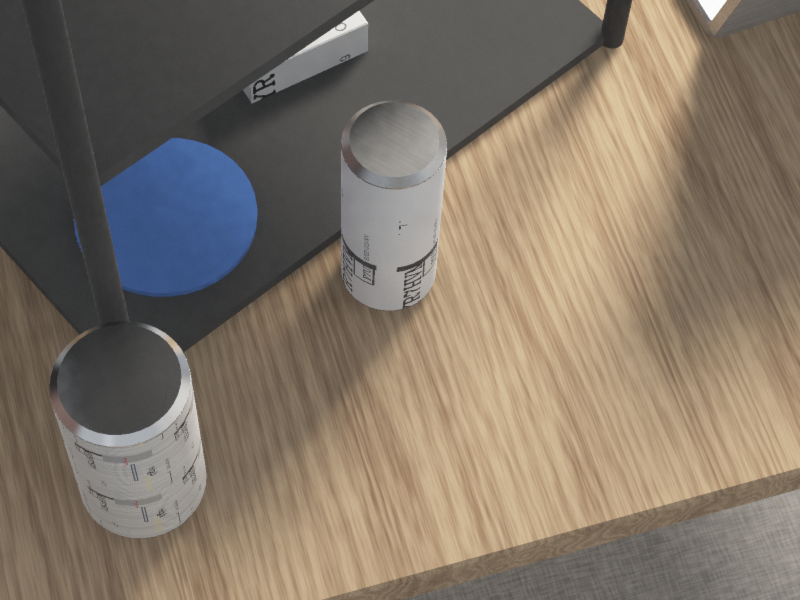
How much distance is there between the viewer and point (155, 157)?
3.439 feet

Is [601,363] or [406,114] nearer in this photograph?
[406,114]

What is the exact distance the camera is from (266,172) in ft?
3.446

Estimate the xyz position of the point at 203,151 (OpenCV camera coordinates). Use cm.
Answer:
(-11.3, -8.5, 105.1)

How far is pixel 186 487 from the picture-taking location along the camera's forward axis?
3.017 feet

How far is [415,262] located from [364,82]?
0.156 m

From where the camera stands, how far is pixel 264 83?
1.063 m

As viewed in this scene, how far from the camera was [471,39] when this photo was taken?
1.100m

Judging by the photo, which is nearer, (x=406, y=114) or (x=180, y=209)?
(x=406, y=114)

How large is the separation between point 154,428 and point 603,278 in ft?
0.992

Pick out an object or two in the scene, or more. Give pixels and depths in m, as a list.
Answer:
- coaster [179,219]: 1.029 m

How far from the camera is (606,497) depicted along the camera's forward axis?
967 millimetres

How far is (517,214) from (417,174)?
159 mm

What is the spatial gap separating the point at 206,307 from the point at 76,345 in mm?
149

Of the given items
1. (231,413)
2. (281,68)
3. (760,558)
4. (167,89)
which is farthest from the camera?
(760,558)

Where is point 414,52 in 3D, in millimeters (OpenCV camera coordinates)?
(9, -148, 1095)

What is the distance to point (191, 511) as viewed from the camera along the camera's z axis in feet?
3.109

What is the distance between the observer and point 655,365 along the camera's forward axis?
3.302 ft
